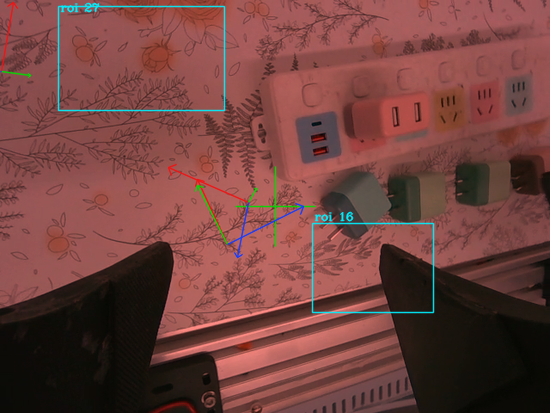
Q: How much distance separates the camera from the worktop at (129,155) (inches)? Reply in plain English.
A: Maybe 9.5 in.
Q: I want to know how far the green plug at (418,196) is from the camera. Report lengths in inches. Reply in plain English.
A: It's about 11.7 in away.
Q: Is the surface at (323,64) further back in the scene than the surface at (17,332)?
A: Yes.
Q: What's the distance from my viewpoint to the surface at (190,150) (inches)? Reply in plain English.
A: Looks like 10.0 in.
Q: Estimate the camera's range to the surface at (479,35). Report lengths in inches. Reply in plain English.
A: It's 12.7 in away.
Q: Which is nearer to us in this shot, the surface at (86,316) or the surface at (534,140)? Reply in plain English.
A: That would be the surface at (86,316).
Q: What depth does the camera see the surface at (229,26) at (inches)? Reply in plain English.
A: Looks like 9.7 in.
